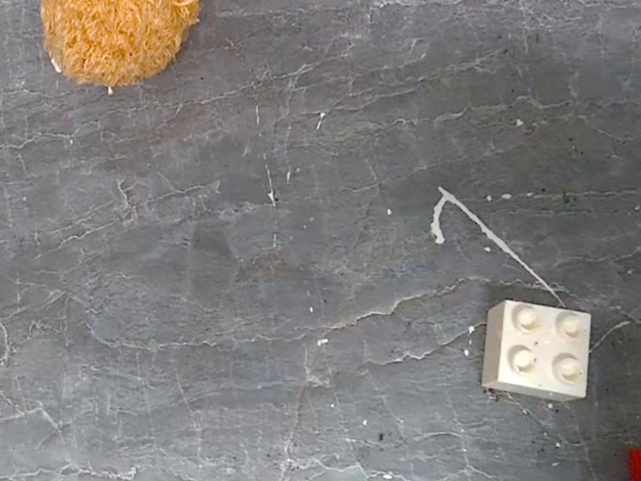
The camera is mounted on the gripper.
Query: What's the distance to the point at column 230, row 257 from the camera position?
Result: 29.8 cm
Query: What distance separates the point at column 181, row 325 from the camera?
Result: 28.6 cm
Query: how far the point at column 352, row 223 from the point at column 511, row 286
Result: 7.1 cm
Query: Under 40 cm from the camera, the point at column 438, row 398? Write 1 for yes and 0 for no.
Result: 1
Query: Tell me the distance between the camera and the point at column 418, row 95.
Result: 33.4 cm
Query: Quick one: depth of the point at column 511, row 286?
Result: 31.0 cm
